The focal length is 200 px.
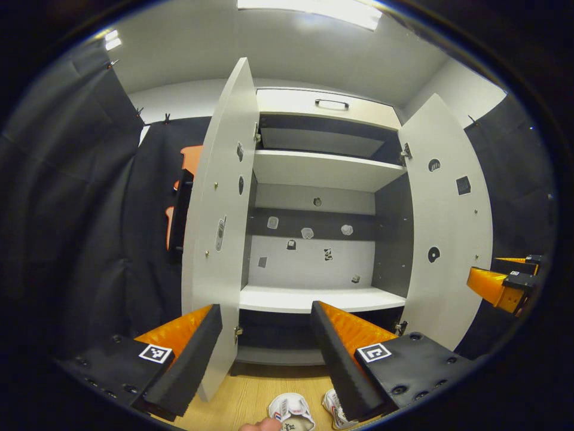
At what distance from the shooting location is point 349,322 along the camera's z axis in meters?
0.103

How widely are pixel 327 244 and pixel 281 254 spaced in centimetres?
18.4

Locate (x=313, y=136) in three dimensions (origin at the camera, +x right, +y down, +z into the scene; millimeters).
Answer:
(110, -346, 678)

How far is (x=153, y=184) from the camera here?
892 millimetres

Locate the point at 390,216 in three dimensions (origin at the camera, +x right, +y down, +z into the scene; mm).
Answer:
(371, 2, 612)

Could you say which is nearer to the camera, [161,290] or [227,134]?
[227,134]

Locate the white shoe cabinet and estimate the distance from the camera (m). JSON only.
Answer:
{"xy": [323, 170], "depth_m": 0.606}

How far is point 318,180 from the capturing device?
69.3 cm

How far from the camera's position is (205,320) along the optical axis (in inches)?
4.41

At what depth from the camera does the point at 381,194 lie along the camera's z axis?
689 millimetres

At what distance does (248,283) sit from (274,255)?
0.157 meters

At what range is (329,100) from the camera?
55.6 cm

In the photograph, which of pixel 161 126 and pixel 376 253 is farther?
pixel 161 126

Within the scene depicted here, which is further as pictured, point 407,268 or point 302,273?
point 302,273

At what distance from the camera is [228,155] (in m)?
0.270

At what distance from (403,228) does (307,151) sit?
1.748 ft

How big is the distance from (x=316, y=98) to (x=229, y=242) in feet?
2.067

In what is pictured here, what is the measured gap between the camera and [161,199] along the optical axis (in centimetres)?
90.1
